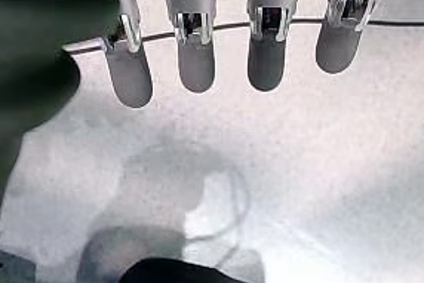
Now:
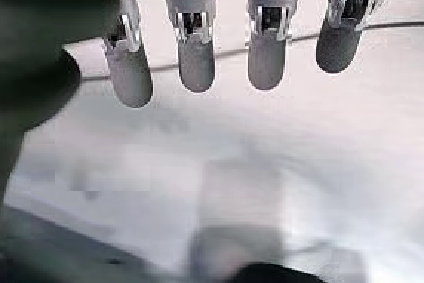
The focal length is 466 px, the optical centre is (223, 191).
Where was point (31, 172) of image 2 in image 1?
out of view
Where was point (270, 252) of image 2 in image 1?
[168, 247]
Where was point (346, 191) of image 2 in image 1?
[243, 183]
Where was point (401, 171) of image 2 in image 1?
[295, 163]
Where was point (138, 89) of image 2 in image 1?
on the gripper
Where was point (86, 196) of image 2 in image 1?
out of view
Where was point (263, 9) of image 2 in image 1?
on the gripper
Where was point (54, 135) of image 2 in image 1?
out of view
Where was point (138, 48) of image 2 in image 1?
on the gripper
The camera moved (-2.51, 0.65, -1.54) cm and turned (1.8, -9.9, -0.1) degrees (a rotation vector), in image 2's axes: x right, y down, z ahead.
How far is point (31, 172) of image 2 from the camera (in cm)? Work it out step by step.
Match in image 1: out of view, so can't triangulate
Depth ≈ 53.3 cm
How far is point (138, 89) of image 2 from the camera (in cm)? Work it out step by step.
Match in image 1: it moves with the camera, so can't triangulate
Depth ≈ 15.8 cm
